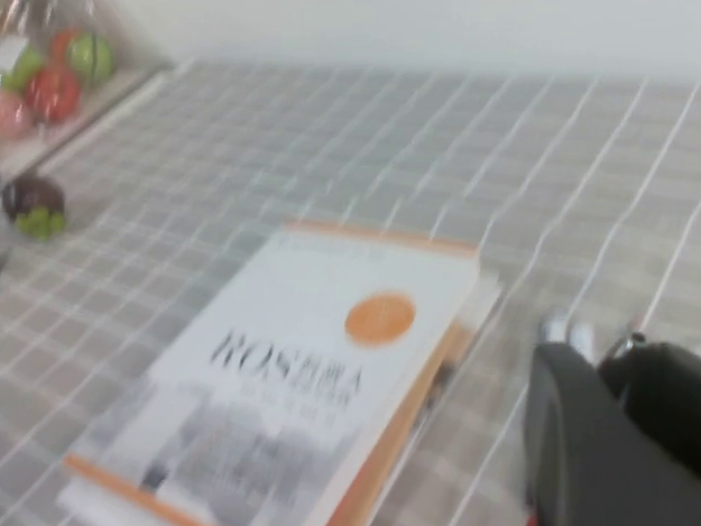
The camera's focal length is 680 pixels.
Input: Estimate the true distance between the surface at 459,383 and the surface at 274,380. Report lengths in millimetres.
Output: 113
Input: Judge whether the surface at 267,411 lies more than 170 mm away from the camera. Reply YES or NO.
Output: YES.
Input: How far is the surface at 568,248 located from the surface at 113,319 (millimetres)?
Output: 362
